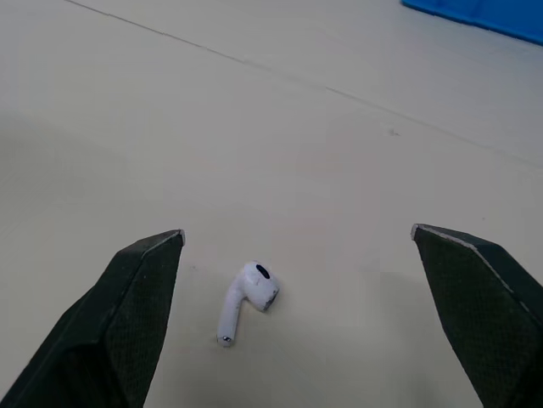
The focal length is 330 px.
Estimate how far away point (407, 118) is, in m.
0.223
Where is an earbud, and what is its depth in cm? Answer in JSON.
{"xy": [255, 285], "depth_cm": 12.5}
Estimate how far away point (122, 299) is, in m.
0.062
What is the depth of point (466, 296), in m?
0.075
